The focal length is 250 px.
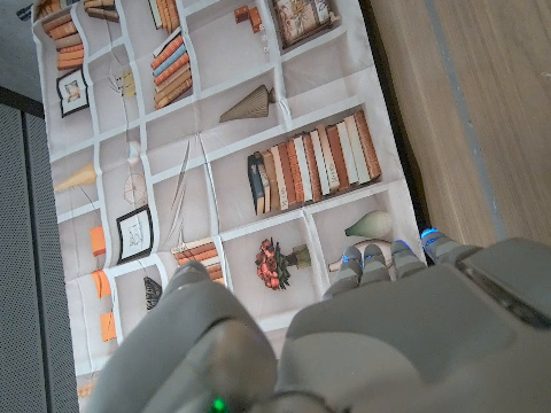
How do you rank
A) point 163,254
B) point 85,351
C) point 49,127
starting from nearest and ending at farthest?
point 163,254 → point 85,351 → point 49,127

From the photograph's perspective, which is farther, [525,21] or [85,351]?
[85,351]

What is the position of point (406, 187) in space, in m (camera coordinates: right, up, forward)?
(0.225, 0.029, 0.412)

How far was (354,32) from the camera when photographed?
500 mm

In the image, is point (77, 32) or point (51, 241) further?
point (51, 241)

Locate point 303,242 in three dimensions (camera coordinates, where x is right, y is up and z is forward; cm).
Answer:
(5.7, -6.6, 49.1)

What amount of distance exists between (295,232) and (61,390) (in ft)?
4.45

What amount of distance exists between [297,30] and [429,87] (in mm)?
362

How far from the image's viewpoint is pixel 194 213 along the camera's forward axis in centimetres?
58.3

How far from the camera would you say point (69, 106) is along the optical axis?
2.483ft

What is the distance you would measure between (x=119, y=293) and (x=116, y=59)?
1.774 ft

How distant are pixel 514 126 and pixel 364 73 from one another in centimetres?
35.7

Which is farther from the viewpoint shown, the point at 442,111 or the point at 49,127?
the point at 49,127

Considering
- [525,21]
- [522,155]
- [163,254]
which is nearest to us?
[525,21]

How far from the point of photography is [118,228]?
0.65 m

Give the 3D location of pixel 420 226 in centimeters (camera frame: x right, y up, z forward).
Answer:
(26.3, -3.3, 42.9)

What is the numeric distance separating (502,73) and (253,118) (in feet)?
1.48

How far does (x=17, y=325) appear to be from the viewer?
1.12m

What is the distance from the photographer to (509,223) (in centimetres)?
19.2

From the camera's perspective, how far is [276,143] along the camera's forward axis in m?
0.54

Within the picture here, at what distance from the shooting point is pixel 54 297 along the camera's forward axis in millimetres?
1235

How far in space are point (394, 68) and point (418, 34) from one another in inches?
5.64

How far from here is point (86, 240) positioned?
684 millimetres
